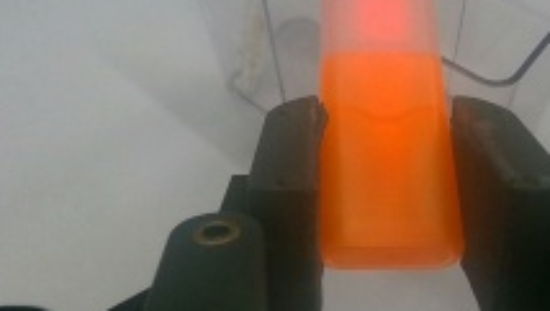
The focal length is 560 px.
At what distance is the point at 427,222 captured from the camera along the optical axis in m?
0.086

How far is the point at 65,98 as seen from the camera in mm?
266

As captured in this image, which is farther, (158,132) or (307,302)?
(158,132)

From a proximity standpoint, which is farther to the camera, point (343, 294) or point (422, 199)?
point (343, 294)

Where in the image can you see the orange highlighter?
[386,86]

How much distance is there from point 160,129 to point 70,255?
0.205ft

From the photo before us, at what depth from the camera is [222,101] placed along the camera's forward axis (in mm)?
254

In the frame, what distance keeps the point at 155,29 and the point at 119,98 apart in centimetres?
4.5

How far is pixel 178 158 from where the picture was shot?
0.785ft

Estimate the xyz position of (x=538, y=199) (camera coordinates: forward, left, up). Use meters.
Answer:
(0.071, -0.035, -0.006)

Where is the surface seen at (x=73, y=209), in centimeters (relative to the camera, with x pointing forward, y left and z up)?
(23.2, 7.8, -2.1)

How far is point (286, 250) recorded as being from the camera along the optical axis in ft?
0.260

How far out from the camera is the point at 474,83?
0.131m

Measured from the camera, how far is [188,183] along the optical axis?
23.2 centimetres

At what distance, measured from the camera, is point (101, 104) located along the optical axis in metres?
0.261

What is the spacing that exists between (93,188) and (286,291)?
17.2 cm

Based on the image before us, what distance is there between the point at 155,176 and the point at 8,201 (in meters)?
0.058
